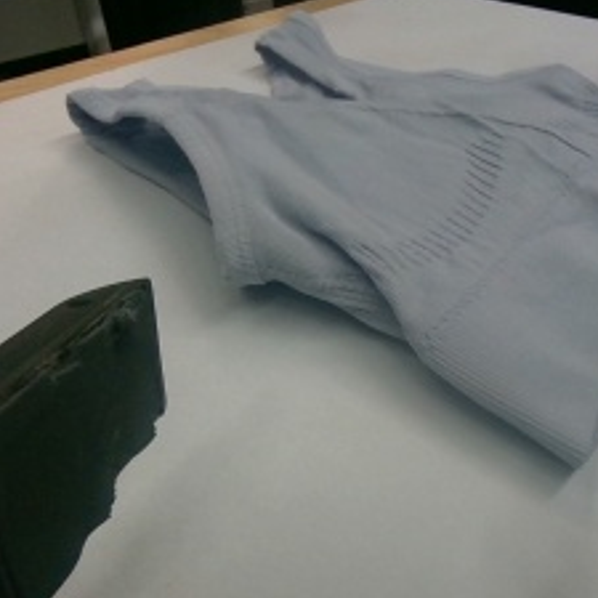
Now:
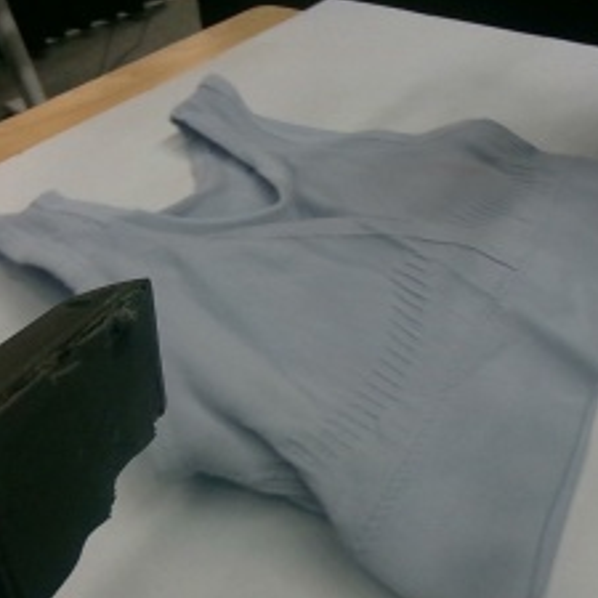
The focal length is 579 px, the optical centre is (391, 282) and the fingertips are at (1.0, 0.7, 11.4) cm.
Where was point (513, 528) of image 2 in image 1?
[584, 361]
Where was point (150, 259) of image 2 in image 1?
[237, 109]
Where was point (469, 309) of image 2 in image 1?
[543, 182]
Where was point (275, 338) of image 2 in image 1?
[350, 181]
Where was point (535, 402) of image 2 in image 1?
out of view
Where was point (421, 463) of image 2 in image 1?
[492, 290]
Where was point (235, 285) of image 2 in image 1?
[315, 135]
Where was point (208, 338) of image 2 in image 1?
[287, 169]
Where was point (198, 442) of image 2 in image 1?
[271, 241]
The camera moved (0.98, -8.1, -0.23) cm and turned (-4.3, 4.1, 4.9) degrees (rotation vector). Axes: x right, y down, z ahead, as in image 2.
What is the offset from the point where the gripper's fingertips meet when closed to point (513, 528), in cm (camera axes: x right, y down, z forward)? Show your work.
Match in image 1: (584, 361)
Lens distortion: small
With the camera's turn undone = (584, 361) rotated by (4.3, -4.1, -4.9) degrees = (542, 301)
Shift in y = 301 − 528 = -227 px
Pixels from centre = 301 − 282 = 19 px
Depth = (focal length × move down − pixels from centre × move ahead) ÷ shift = (579 × (-8.1) − 19 × (-0.23)) ÷ (-227) = (-4689.9 − (-4.37)) ÷ (-227) = -4685.53 ÷ (-227) = 20.6 cm
Right of the camera = (x − centre x) × depth ÷ focal length = (513 − 391) × 20.6 ÷ 579 = 4.3 cm
Down from the camera = (y − centre y) × depth ÷ focal length = (528 − 282) × 20.6 ÷ 579 = 8.8 cm
Offset = (right, down, depth) − fingertips = (4.3, 8.8, 20.6) − (1.0, 0.7, 11.4) = (3.3, 8.1, 9.2) cm
Between the fingers? no
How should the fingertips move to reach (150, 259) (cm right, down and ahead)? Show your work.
Match in image 1: (237, 109)
Lens distortion: small
With the camera's turn undone = (237, 109) rotated by (4.3, -4.1, -4.9) degrees = (170, 72)
Shift in y = 72 − 259 = -187 px
Pixels from centre = 72 − 282 = -210 px
Depth = (focal length × move down − pixels from centre × move ahead) ÷ shift = (579 × (-8.1) − (-210) × (-0.23)) ÷ (-187) = (-4689.9 − 48.3) ÷ (-187) = -4738.2 ÷ (-187) = 25.3 cm
Right of the camera = (x − centre x) × depth ÷ focal length = (150 − 391) × 25.3 ÷ 579 = -10.5 cm
Down from the camera = (y − centre y) × depth ÷ focal length = (259 − 282) × 25.3 ÷ 579 = -1.0 cm
Offset = (right, down, depth) − fingertips = (-10.5, -1.0, 25.3) − (1.0, 0.7, 11.4) = (-11.5, -1.7, 13.9) cm
Between the fingers? no
